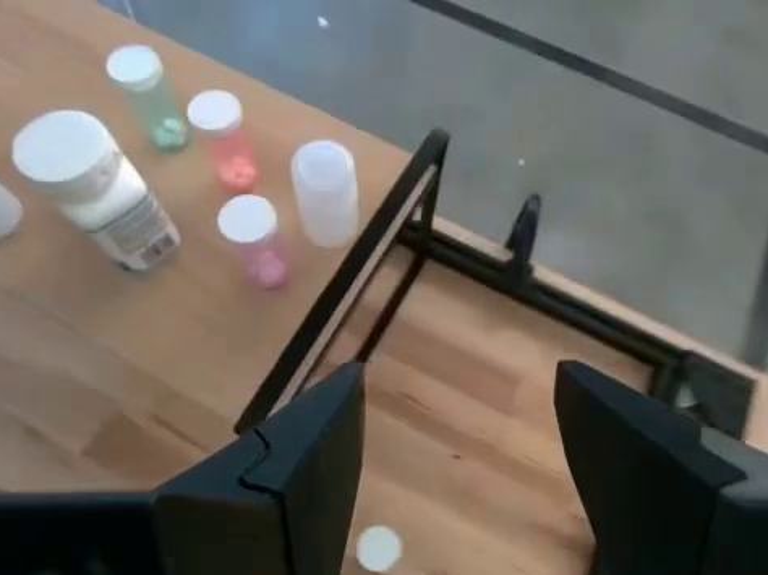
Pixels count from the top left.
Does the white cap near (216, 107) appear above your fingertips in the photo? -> Yes.
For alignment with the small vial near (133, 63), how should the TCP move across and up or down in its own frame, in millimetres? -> Left: 162 mm, then up: 73 mm.
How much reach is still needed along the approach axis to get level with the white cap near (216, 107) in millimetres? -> Roughly 189 mm.
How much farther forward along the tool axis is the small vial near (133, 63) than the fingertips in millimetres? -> Roughly 204 mm.
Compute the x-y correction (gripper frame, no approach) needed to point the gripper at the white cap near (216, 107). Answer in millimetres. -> Left: 116 mm, then up: 51 mm.
